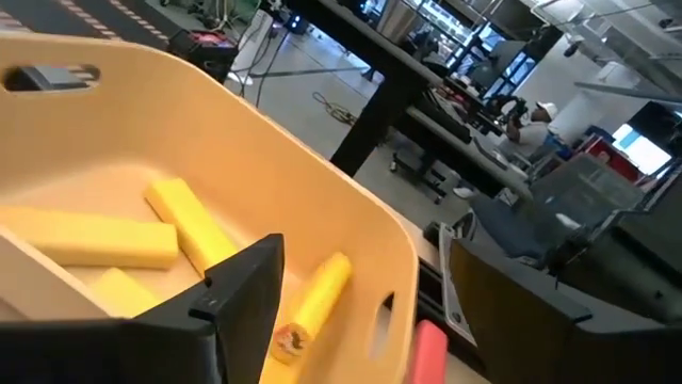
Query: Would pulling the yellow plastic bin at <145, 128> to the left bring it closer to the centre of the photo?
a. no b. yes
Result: a
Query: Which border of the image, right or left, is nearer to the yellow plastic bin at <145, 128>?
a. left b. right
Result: a
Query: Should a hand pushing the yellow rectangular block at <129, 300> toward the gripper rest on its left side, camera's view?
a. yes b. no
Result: a
